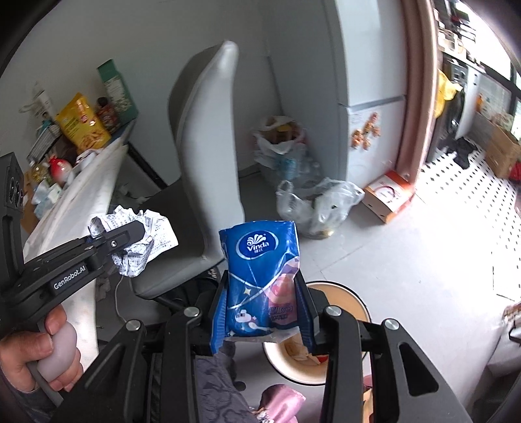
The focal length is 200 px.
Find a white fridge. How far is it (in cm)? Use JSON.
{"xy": [319, 63], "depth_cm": 54.2}
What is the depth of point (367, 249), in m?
0.853
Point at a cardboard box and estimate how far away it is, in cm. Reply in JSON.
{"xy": [389, 194], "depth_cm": 87.1}
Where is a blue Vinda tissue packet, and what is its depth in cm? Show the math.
Pixel: (261, 250)
Edges: (228, 282), (293, 279)
Size in the image = √((293 − 228)² + (282 − 279)²) = 65 px
True size ≈ 3.4 cm
Distance from the camera = focal length × true size / size in the image = 200 × 3.4 / 65 = 10.5 cm
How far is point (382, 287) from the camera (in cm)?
72.6
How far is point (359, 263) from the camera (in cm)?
82.6
